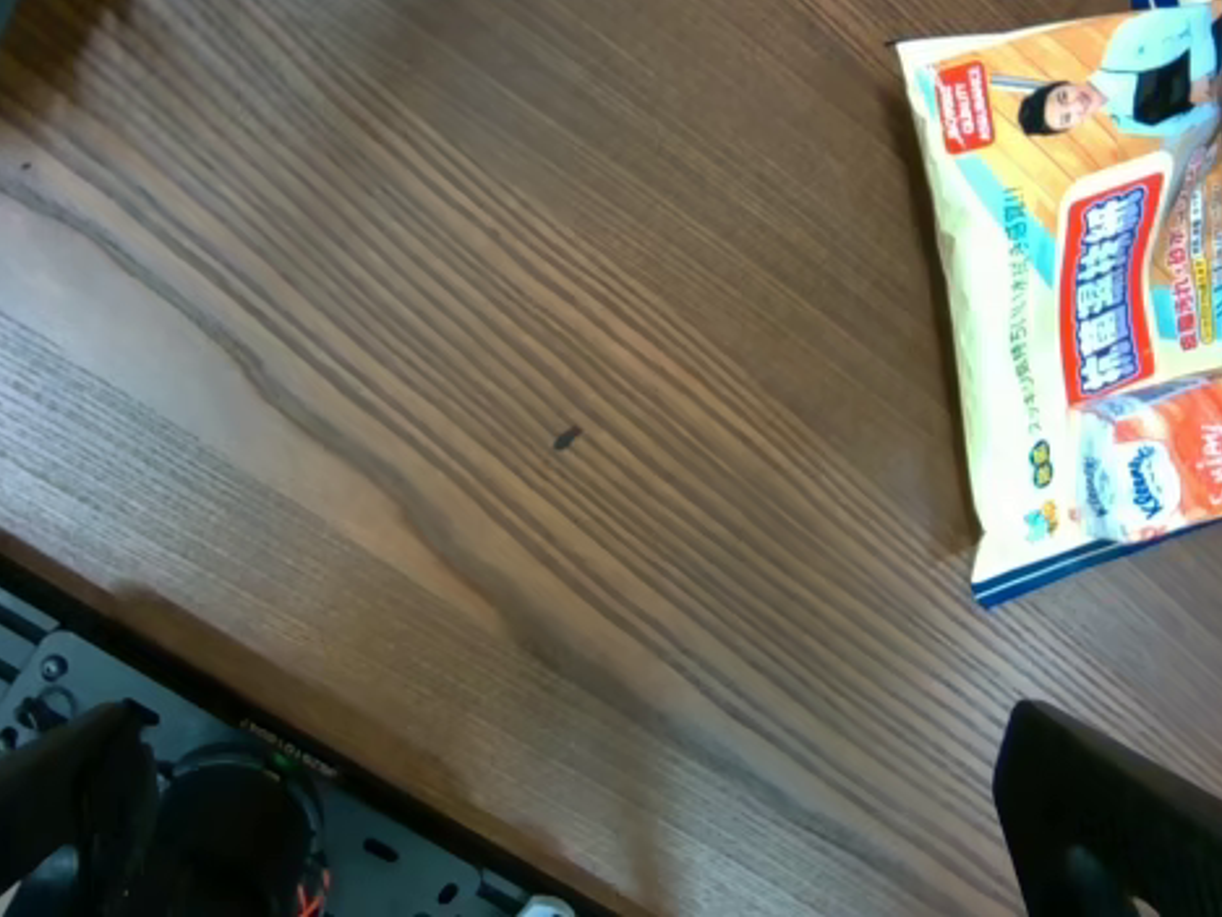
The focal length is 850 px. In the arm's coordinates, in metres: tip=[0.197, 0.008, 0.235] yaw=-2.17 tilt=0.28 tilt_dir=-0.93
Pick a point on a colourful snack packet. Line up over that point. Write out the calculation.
Colourful snack packet: at (1181, 442)
Spot straight below the gripper: (517, 416)
Offset right in the image ≈ 0.246 m
Offset up in the image ≈ -0.004 m
Image right, in the arm's axes = (cos(yaw), sin(yaw)) = (cos(-2.17), sin(-2.17)) = (-0.564, -0.826)
Image up, in the arm's axes = (-sin(yaw), cos(yaw)) = (0.826, -0.564)
Move = offset right · image right + offset up · image up = 0.246 · (-0.564, -0.826) + (-0.004) · (0.826, -0.564) = (-0.142, -0.201) m
New position = tip + move = (0.197, 0.008) + (-0.142, -0.201) = (0.055, -0.193) m
Length of the move = √((-0.142)² + (-0.201)²) = 0.246 m
Lined up before moving (within 0.02 m)? 0.246 ≥ 0.02, so no
